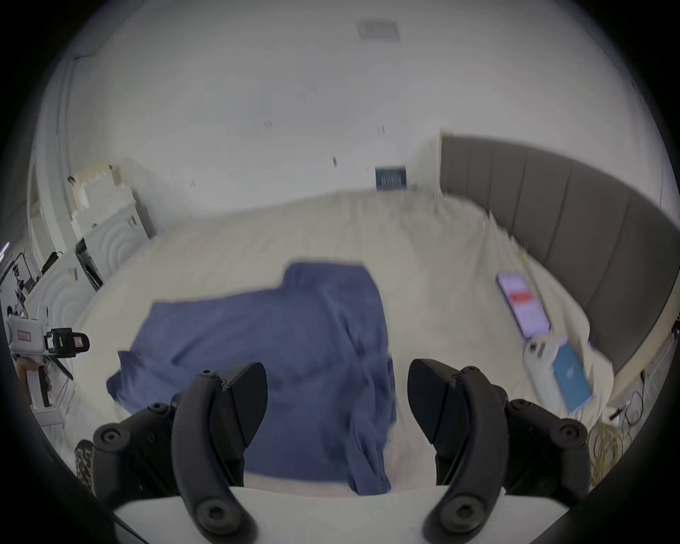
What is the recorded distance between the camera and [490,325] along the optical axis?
0.296 m

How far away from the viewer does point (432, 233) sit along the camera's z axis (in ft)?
1.820

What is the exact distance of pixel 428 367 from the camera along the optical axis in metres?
0.072

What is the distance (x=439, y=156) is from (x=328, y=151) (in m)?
0.635

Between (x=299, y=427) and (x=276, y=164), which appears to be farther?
(x=276, y=164)

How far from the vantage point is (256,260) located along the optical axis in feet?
1.851

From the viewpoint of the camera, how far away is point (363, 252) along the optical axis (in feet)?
1.719

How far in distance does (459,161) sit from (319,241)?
69.9cm

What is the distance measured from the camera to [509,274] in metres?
0.369

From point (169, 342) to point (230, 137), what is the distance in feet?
3.714

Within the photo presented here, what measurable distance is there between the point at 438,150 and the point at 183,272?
4.458 feet

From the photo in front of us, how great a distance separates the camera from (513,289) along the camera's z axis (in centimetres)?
33.6

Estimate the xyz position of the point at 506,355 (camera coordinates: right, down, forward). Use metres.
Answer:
(0.281, 0.139, 0.244)

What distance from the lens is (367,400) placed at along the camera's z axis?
0.768 ft

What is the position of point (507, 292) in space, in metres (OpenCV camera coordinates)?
(0.359, 0.041, 0.335)

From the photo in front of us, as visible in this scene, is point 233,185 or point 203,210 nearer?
point 233,185

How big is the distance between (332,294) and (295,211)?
23.70 inches

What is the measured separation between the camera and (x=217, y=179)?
1040 millimetres

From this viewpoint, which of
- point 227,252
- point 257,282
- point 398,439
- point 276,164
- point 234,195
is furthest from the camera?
point 234,195

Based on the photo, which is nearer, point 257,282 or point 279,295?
point 279,295

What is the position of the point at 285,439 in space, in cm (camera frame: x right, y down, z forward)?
(-7.1, 21.7, 19.6)

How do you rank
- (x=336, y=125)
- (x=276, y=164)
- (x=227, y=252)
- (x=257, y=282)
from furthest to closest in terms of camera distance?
(x=276, y=164) → (x=336, y=125) → (x=227, y=252) → (x=257, y=282)

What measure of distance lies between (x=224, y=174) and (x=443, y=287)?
4.282 feet
